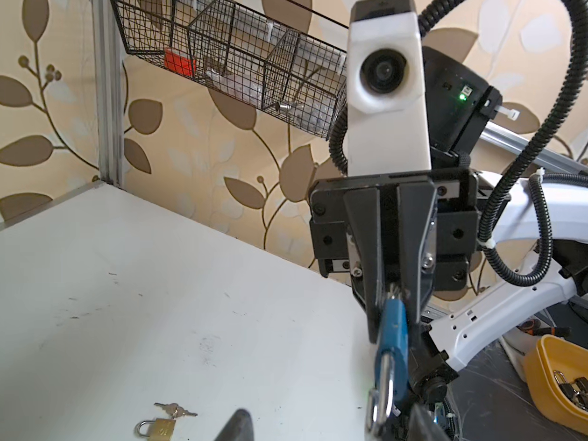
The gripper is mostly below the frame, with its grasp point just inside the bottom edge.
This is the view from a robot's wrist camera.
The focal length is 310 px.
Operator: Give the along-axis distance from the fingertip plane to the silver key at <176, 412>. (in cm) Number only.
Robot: 22.3
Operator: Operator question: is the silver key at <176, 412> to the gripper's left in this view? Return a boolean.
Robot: true
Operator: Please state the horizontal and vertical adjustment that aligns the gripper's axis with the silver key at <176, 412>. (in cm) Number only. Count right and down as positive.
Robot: [-20.6, 28.4]
